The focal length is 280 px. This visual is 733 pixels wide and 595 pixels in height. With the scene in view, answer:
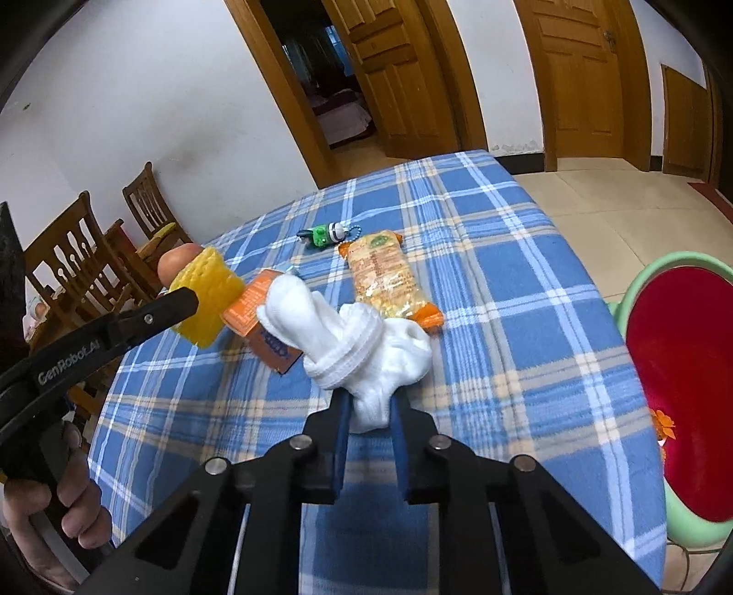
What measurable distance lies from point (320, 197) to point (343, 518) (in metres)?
0.366

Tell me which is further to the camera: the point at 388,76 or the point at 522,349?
the point at 388,76

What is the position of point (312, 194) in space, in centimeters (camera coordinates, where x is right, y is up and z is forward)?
(-8.1, 18.1, 38.0)

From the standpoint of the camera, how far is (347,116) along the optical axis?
2.589 m

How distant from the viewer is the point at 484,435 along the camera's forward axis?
4.53 inches

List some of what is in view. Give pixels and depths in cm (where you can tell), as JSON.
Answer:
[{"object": "rolled white sock", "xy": [358, 347], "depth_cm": 11.3}, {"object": "green-rimmed red bin", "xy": [682, 389]}]

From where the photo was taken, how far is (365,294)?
0.577ft

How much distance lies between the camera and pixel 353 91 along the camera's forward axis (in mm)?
2717

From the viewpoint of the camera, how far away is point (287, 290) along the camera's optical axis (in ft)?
0.372

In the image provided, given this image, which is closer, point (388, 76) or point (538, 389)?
point (538, 389)

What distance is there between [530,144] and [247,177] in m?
1.650

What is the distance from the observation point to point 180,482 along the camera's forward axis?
0.146m

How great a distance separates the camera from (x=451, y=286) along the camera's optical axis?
18.0 cm

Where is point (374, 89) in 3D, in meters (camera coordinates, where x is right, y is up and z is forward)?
(0.048, 1.661, 1.540)

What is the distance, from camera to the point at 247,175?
4.613ft

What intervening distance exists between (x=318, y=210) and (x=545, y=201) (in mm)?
1267

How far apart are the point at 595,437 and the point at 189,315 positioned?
22.7 cm

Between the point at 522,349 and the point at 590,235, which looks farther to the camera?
the point at 590,235
